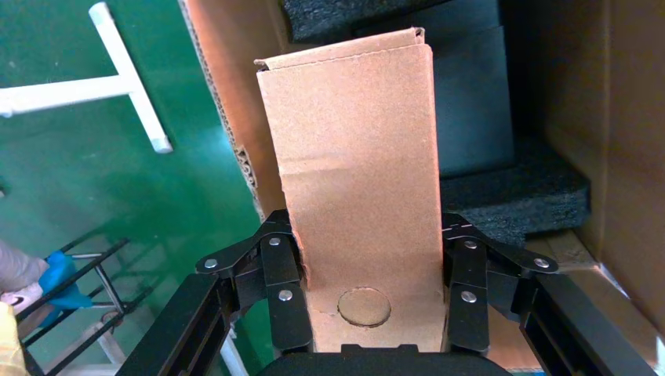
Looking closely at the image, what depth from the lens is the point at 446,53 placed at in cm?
40.8

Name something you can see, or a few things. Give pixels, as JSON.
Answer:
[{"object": "black foam blocks", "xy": [518, 192]}]

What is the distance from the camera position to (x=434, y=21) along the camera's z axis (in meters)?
0.394

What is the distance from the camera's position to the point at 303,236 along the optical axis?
12.9cm
